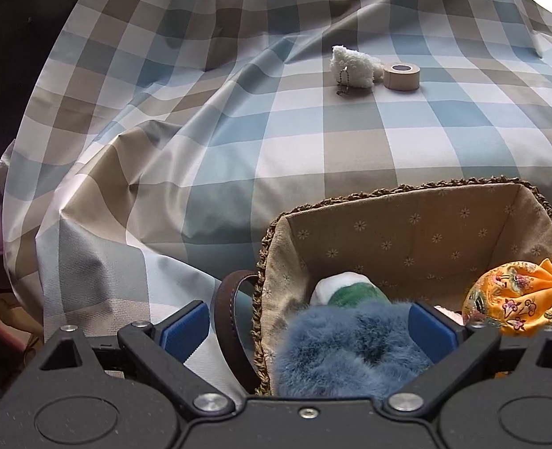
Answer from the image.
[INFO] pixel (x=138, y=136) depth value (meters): 0.335
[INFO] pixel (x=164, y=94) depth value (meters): 0.513
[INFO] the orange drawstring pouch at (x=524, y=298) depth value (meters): 0.146
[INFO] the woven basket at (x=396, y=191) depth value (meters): 0.245
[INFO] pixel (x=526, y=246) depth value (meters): 0.216
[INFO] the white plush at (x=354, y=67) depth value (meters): 0.356
